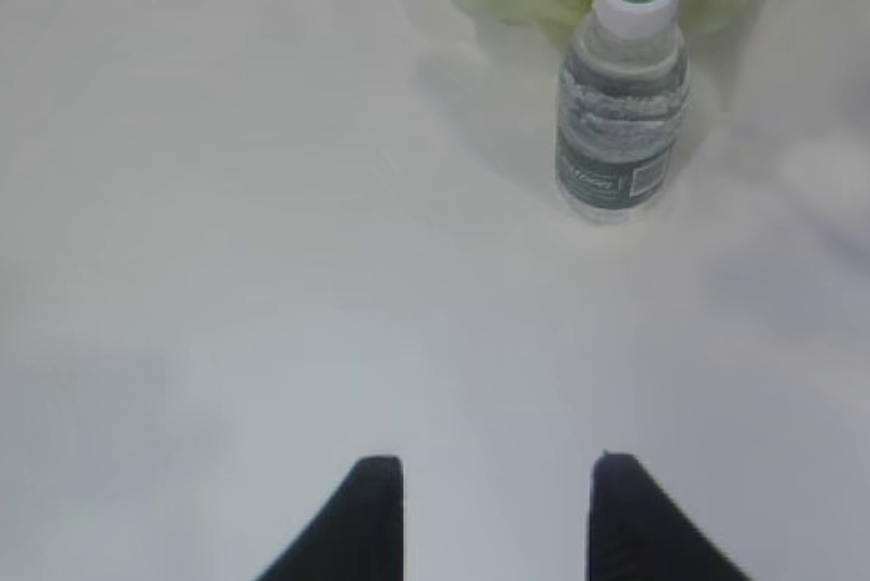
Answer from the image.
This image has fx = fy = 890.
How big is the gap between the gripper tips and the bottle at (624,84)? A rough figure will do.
Approximately 11 inches.

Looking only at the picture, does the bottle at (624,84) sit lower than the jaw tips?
No.

